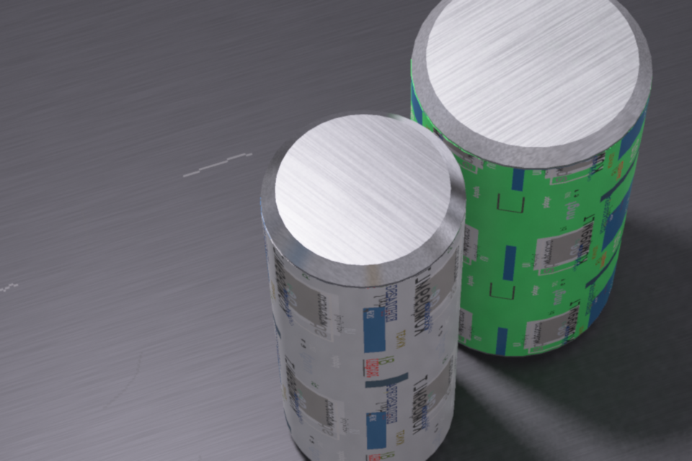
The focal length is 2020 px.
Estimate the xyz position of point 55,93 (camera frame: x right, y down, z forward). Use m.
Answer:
(-0.100, -0.047, 0.695)

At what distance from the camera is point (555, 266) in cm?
58.7

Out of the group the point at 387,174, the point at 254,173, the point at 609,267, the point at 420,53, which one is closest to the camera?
the point at 387,174

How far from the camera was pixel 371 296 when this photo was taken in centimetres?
51.2

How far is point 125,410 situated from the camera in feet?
2.081

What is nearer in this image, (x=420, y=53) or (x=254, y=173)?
(x=420, y=53)

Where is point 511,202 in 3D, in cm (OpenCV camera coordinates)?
(4.5, -0.8, 55.4)

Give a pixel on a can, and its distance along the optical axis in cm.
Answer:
(535, 156), 53.7 cm

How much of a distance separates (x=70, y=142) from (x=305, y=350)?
0.553 ft

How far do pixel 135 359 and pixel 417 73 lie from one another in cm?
15.2

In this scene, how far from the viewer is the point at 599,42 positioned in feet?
1.812

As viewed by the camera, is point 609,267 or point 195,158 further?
point 195,158

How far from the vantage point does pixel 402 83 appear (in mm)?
693

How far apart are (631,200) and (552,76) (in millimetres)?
131

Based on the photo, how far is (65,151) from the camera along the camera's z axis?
68.3 cm

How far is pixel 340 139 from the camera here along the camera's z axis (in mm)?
524

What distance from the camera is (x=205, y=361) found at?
2.107 ft

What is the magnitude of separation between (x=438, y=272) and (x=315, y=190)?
0.038 metres
